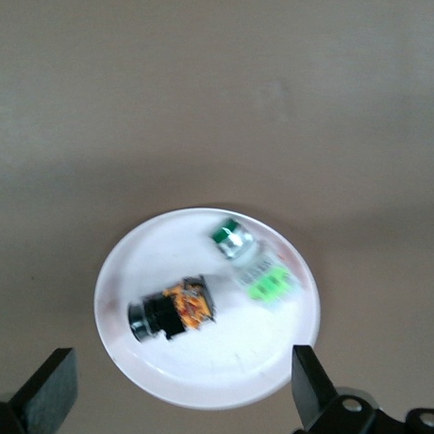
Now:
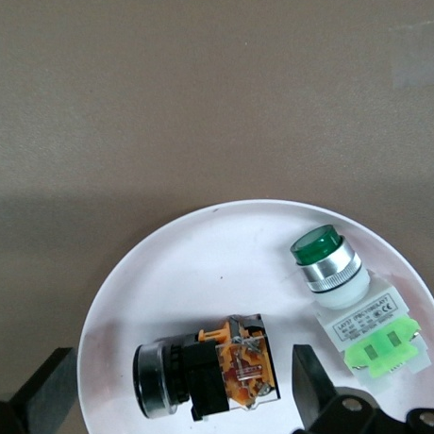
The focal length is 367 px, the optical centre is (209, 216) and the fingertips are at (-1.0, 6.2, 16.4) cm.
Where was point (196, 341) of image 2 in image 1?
[162, 295]
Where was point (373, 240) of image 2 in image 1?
[256, 223]
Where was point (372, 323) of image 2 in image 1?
[258, 272]
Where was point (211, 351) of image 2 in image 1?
[170, 300]
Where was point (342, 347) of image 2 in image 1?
[243, 288]
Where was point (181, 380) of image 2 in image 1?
[156, 319]
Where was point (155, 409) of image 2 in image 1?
[144, 337]
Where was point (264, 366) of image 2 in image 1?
[202, 305]
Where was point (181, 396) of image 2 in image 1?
[157, 327]
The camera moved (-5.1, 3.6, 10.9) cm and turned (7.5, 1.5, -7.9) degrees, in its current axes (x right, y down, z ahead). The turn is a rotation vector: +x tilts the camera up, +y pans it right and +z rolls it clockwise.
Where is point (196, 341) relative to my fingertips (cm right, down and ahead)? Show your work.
Same point in image 1: (162, 295)
Lens distortion: small
Without the rotation = (162, 295) rotated by (-7.5, -1.5, 7.9) degrees = (136, 339)
Parallax in x = 136 - 196 = -60 px
Pixels from centre = 136 - 209 = -73 px
Depth = (focal length * move right - pixels from centre * move ahead) / parallax = (367 * (-5.1) - (-73) * 10.9) / (-60) = (-1871.7 - (-795.7)) / (-60) = -1076 / (-60) = 17.9 cm
Right of the camera = (x - centre x) * depth / focal length = (196 - 209) * 17.9 / 367 = -0.6 cm
Down from the camera = (y - centre y) * depth / focal length = (341 - 216) * 17.9 / 367 = 6.1 cm
Offset = (right, down, depth) - fingertips = (-0.6, 6.1, 17.9) - (-1.0, 6.2, 16.4) = (0.4, -0.1, 1.5) cm
If I closed now, would that point be between the fingertips? maybe
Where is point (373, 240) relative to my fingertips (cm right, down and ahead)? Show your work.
Same point in image 1: (256, 223)
Lens distortion: small
Without the rotation = (256, 223) rotated by (-7.5, -1.5, 7.9) degrees = (242, 277)
Parallax in x = 242 - 373 = -131 px
Pixels from centre = 242 - 209 = 33 px
Depth = (focal length * move right - pixels from centre * move ahead) / parallax = (367 * (-5.1) - 33 * 10.9) / (-131) = (-1871.7 - 359.7) / (-131) = -2231.4 / (-131) = 17.0 cm
Right of the camera = (x - centre x) * depth / focal length = (373 - 209) * 17.0 / 367 = 7.6 cm
Down from the camera = (y - centre y) * depth / focal length = (240 - 216) * 17.0 / 367 = 1.1 cm
Offset = (right, down, depth) - fingertips = (7.6, 1.1, 17.0) - (-1.0, 6.2, 16.4) = (8.6, -5.1, 0.6) cm
If I closed now, would that point be between the fingertips? no
